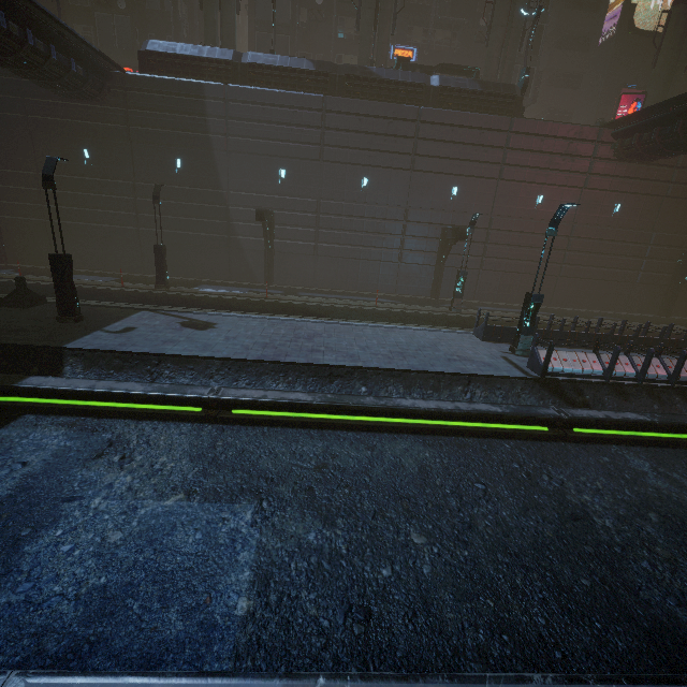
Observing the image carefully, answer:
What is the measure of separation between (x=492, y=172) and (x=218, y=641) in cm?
2661

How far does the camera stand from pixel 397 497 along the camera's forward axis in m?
7.27

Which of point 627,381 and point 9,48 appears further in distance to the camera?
point 9,48

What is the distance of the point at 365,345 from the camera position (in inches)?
527

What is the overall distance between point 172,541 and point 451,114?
84.8 ft

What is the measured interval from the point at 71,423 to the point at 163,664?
6801 millimetres

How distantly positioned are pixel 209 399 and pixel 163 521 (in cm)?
345

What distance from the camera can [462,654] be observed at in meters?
4.62

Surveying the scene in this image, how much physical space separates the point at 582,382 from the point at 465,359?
3.85 metres

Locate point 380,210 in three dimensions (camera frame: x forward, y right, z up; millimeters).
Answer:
(23406, 2523, 9033)

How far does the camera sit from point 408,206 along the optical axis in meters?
23.8

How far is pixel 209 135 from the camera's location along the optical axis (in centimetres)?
2161

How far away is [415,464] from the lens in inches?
330

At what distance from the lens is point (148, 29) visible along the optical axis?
94.6 ft

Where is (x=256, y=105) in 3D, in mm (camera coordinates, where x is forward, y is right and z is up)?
(21234, -5408, 14698)

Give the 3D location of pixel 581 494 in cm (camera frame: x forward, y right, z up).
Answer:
(787, 545, -346)

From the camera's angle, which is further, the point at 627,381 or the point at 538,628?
the point at 627,381

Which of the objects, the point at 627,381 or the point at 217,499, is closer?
the point at 217,499

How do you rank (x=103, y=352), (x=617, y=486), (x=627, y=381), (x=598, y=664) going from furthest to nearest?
(x=627, y=381), (x=103, y=352), (x=617, y=486), (x=598, y=664)

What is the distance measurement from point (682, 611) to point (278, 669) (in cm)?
629

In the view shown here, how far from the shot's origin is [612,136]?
22469 mm

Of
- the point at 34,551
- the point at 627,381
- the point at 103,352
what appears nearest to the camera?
the point at 34,551

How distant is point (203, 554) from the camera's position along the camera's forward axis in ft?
18.6
